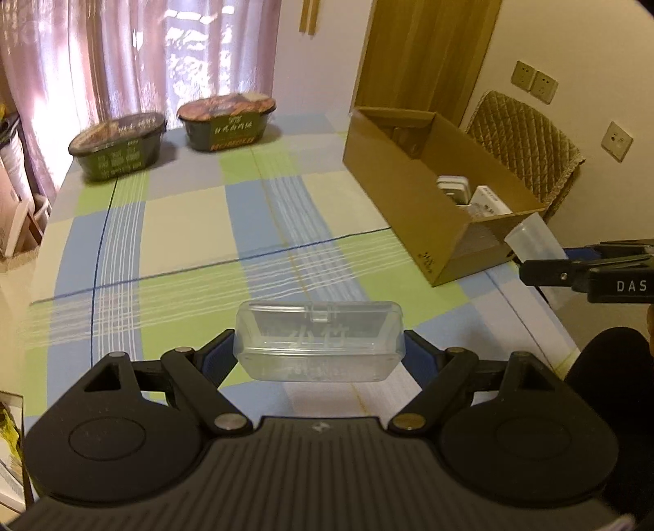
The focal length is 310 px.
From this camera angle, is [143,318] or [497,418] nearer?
[497,418]

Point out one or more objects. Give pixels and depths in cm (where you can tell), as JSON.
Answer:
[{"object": "cup", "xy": [536, 241], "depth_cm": 18.9}, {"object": "clear plastic lidded box", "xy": [320, 341]}, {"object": "table", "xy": [180, 229], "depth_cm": 43.0}]

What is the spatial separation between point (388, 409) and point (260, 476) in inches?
11.47

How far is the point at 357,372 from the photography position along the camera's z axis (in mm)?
144

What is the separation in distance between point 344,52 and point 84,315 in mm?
905

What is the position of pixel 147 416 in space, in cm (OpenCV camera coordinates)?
(-4.0, 3.5, 5.6)

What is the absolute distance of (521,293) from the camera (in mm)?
439

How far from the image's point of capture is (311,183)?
21.56 inches

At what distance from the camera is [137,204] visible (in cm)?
45.1

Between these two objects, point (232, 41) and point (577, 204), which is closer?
point (577, 204)

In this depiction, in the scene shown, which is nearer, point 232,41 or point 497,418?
point 497,418

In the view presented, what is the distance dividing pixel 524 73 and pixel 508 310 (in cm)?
83.2

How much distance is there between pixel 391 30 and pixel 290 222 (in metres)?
0.641

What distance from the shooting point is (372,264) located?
0.438 meters

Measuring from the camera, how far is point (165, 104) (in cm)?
123.4

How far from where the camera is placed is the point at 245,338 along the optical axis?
0.439ft

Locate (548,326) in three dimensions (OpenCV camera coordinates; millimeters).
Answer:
(371, 105, 399)

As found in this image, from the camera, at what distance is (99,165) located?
44.1 cm
